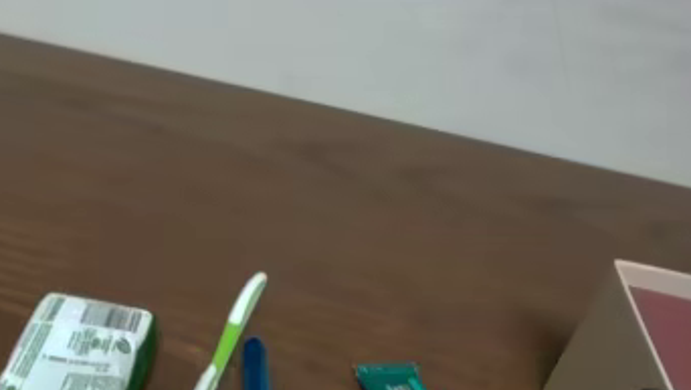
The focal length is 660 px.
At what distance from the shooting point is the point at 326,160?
53.6 centimetres

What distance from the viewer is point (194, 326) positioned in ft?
1.120

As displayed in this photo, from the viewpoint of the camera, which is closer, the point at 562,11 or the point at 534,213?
the point at 534,213

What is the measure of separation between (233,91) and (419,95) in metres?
0.174

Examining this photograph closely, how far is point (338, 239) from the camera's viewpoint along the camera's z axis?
44.2 centimetres

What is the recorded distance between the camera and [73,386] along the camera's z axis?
0.845ft

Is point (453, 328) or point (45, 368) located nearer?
point (45, 368)

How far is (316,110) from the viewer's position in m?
0.615

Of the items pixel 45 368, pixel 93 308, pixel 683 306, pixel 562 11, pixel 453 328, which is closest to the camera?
pixel 45 368

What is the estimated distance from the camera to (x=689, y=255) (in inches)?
21.02

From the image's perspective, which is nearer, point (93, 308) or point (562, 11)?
point (93, 308)

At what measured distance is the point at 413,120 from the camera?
632 mm

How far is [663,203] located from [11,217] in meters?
0.539

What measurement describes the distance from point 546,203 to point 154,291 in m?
0.342

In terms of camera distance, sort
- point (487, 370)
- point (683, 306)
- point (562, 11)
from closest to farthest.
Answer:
point (683, 306), point (487, 370), point (562, 11)

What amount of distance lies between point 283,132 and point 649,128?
33.8cm

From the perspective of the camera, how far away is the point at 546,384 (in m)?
0.359

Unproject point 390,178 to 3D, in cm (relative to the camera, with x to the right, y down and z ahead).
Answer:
(3.5, -1.3, 53.3)

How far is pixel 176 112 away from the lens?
1.811 ft

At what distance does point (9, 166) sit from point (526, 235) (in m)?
0.373

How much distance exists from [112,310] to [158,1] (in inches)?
14.63

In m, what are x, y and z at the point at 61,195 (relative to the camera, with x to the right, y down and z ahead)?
(-0.184, 0.000, 0.413)

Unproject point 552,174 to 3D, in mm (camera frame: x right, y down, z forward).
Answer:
(186, -18, 610)
